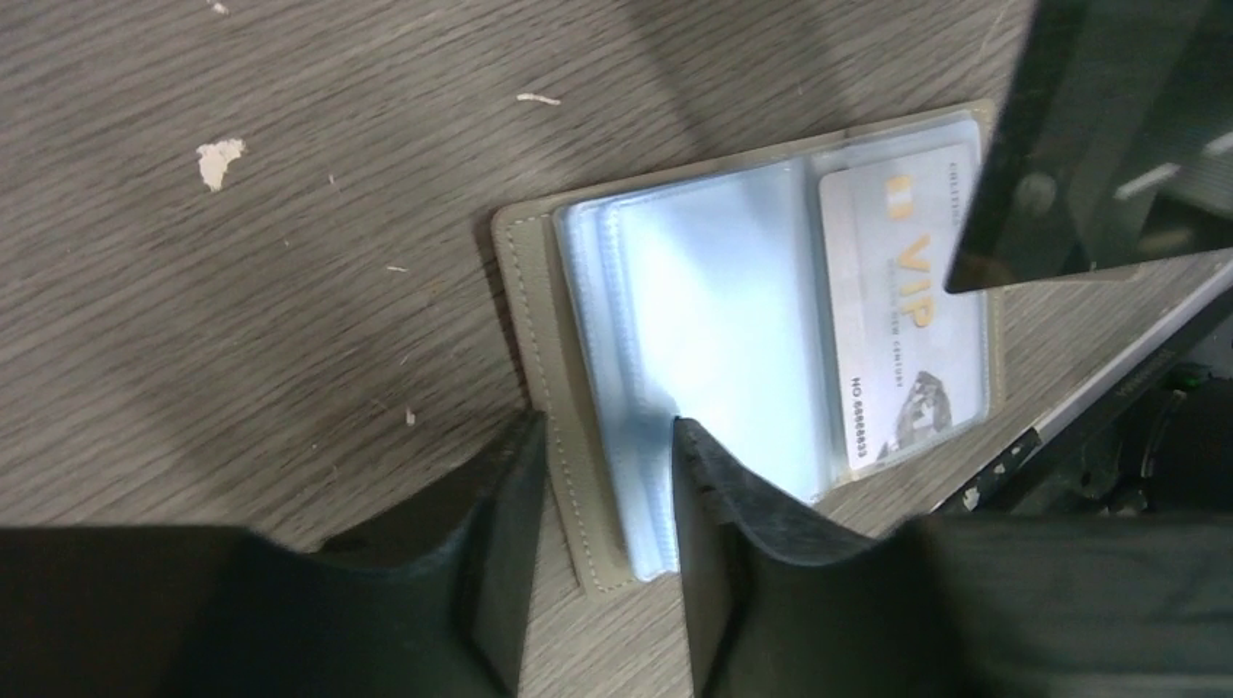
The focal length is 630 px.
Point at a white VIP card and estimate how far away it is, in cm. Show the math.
Location: (909, 327)
Opposite edges: (896, 159), (924, 445)
Apparent size = √((924 - 896)² + (445 - 159)²) = 287 px
Real size ≈ 9.0 cm
Distance = focal length · real size / apparent size = 630 · 9.0 / 287 = 19.8 cm
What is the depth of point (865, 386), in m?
0.185
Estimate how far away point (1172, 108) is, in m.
0.078
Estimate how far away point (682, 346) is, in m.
0.158
